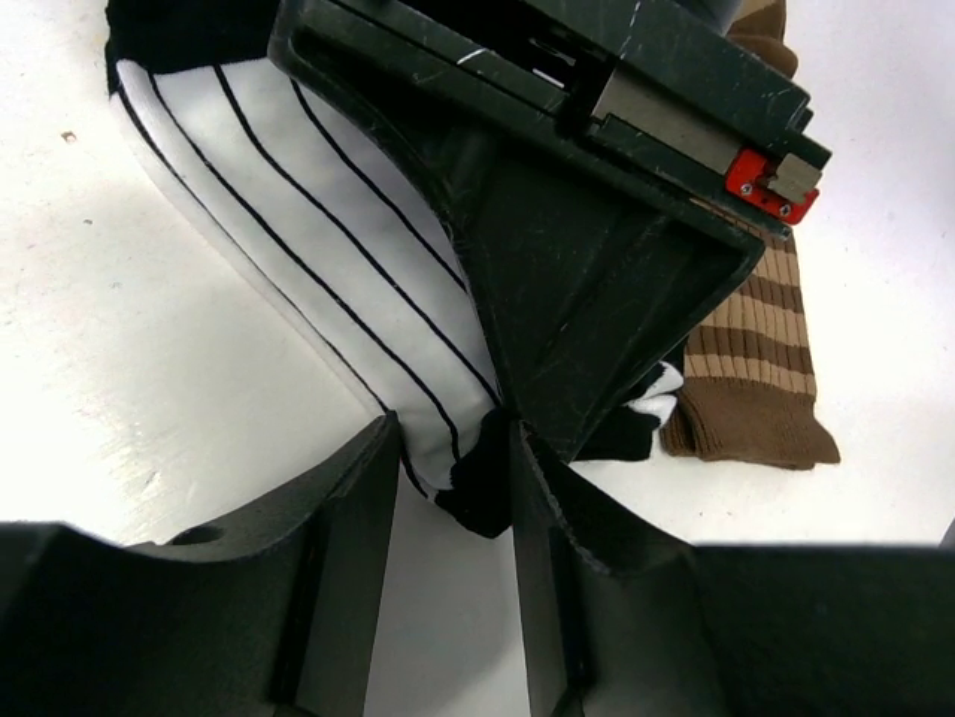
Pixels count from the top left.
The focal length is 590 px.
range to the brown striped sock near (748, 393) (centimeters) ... 20.8
